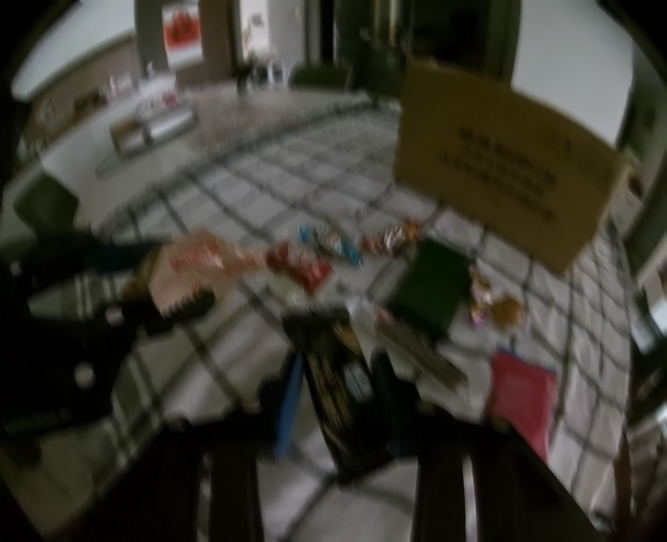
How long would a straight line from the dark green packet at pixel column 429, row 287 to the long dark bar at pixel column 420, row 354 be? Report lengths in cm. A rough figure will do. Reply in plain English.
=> approx 5cm
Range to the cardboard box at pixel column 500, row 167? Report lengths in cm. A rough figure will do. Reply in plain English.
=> About 18cm.
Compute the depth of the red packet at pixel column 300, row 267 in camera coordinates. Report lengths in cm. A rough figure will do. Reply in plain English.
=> Its depth is about 17cm.
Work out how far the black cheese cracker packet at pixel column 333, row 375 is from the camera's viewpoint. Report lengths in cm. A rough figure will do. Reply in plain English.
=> It's about 10cm away.
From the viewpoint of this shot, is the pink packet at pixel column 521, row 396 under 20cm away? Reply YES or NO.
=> YES
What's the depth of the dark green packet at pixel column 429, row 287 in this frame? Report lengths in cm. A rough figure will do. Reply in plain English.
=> Depth: 17cm.
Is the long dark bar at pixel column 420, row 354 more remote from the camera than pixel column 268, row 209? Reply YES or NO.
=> NO
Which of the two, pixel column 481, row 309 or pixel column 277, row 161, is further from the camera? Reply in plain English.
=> Pixel column 277, row 161, it's more distant.
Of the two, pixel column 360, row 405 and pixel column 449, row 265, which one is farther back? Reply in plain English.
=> That would be pixel column 449, row 265.
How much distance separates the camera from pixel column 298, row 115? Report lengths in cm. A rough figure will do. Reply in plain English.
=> Close to 49cm.
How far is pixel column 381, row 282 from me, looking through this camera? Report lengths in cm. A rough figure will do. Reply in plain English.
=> 18cm.
